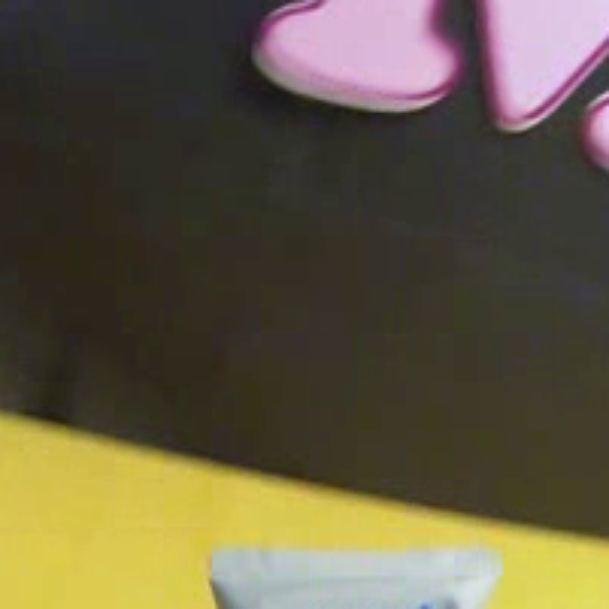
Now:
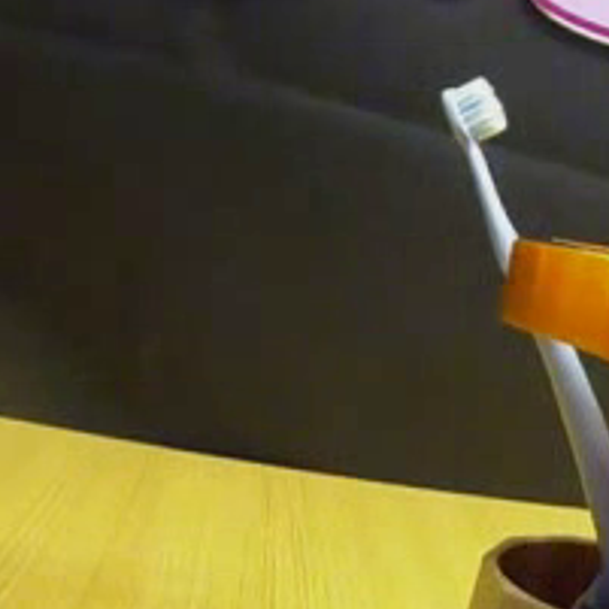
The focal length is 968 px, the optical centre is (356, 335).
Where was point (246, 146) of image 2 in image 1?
[316, 243]
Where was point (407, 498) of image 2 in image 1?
[434, 524]
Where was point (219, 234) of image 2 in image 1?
[285, 311]
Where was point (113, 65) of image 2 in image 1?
[201, 166]
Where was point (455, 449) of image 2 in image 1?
[467, 489]
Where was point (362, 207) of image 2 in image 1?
[412, 299]
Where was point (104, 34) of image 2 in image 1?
[194, 139]
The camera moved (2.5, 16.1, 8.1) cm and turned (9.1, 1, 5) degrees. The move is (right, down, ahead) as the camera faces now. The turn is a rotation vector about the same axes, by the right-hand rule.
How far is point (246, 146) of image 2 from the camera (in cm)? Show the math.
In image 1: (316, 243)
Lens distortion: too large to triangulate
Estimated depth ≈ 55.6 cm
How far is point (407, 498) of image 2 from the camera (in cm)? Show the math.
In image 1: (434, 524)
Lens distortion: too large to triangulate
Estimated depth ≈ 63.0 cm
